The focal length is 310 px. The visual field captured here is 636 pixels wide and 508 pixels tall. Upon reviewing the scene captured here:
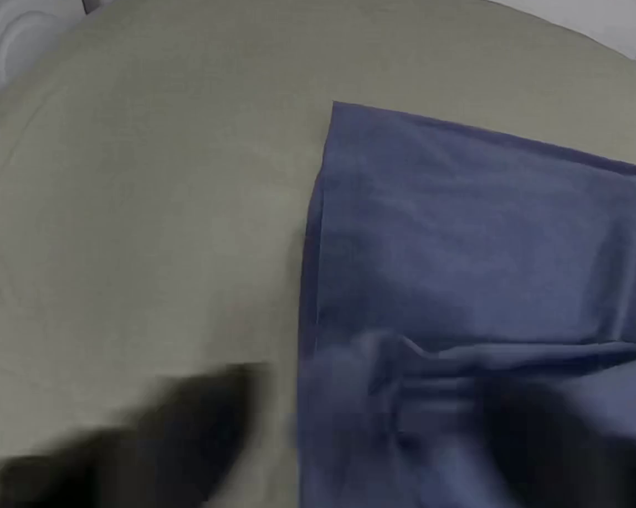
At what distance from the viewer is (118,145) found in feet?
0.760

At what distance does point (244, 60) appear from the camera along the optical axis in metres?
0.292

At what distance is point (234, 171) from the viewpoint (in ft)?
0.673

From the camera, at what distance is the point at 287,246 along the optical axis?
6.83 inches

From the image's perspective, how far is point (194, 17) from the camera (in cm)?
40.4

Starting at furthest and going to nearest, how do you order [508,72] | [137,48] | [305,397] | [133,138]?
[137,48], [508,72], [133,138], [305,397]

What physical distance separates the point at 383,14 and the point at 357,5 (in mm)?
60

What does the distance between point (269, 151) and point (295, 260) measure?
0.090 metres

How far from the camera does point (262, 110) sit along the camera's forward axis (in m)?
0.239

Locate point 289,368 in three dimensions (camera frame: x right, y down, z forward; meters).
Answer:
(-0.014, 0.053, 0.141)

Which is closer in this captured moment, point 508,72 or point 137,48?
point 508,72

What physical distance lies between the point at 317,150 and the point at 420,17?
0.380 meters

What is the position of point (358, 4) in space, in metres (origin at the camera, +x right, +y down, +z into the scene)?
(0.051, -0.422, 0.417)

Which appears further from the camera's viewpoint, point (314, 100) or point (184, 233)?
point (314, 100)

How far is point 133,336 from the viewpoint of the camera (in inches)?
5.94

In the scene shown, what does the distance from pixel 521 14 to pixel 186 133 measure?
2.698 feet

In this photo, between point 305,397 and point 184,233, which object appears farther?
point 184,233

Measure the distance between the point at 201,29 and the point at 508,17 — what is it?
62.2 cm

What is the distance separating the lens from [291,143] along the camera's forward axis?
217 mm

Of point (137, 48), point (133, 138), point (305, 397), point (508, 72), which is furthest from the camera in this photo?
point (137, 48)

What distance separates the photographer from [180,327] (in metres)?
0.153

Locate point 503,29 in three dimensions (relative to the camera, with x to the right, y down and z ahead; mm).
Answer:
(322, -412, 400)

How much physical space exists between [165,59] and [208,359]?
1.180ft
